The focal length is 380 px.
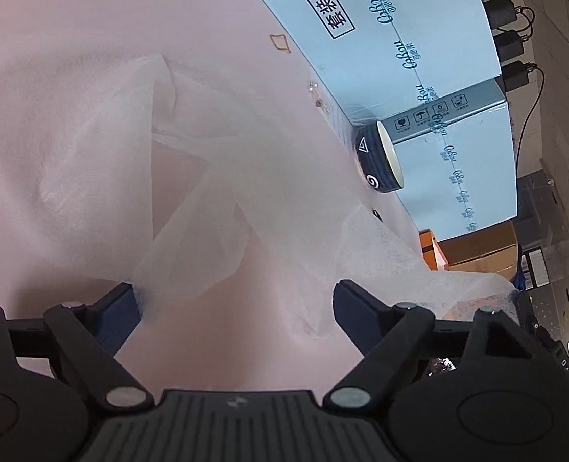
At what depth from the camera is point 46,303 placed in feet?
0.416

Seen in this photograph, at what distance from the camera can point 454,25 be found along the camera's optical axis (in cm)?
45.4

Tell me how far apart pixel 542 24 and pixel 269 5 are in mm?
4790

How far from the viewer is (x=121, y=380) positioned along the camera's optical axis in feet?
0.213

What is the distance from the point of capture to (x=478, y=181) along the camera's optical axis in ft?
2.533

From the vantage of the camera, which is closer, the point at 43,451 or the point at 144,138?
the point at 43,451

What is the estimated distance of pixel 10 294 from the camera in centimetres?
11.4

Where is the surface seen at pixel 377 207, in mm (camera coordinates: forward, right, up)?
(618, 153, 37)

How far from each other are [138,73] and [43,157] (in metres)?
0.092

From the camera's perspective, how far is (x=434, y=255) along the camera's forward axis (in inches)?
36.17

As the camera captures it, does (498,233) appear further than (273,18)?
Yes

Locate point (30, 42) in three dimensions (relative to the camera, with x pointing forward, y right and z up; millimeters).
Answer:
(138, -121, 90)

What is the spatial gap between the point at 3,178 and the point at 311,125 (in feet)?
1.216

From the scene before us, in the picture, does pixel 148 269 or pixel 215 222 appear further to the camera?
pixel 215 222

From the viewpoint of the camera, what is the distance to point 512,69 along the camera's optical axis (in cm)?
65.5

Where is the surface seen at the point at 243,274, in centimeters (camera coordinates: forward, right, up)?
(24.6, -2.6, -2.8)

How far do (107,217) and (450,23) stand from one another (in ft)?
1.709

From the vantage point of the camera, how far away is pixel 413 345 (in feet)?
0.269

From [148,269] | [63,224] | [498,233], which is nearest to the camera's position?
[63,224]

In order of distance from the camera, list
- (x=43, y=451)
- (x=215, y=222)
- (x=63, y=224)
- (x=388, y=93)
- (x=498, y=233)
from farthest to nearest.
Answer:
(x=498, y=233) > (x=388, y=93) > (x=215, y=222) > (x=63, y=224) > (x=43, y=451)

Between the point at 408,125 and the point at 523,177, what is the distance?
7085mm

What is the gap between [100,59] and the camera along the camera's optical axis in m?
0.179

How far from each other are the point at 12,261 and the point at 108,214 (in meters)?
0.054
